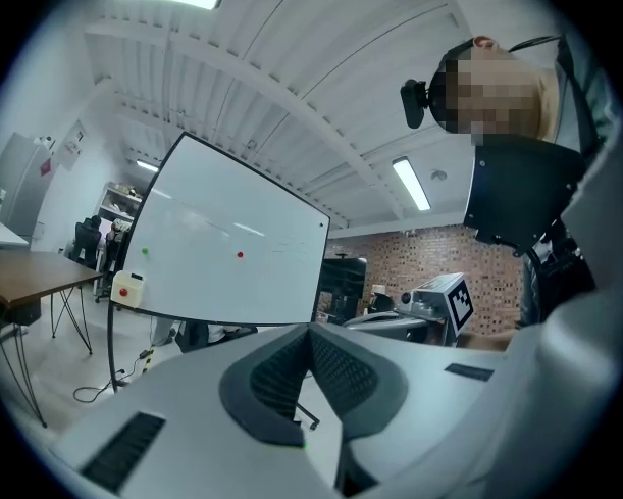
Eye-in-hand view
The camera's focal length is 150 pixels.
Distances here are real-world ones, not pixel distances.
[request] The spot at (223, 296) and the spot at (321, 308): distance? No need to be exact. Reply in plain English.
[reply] Straight-line distance, the spot at (223, 296) to the spot at (321, 308): 3.9 m.
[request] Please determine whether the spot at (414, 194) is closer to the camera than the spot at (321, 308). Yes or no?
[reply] Yes.
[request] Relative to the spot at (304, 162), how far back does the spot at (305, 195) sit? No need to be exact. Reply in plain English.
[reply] Relative to the camera, the spot at (305, 195) is deeper than the spot at (304, 162) by 1.2 m.
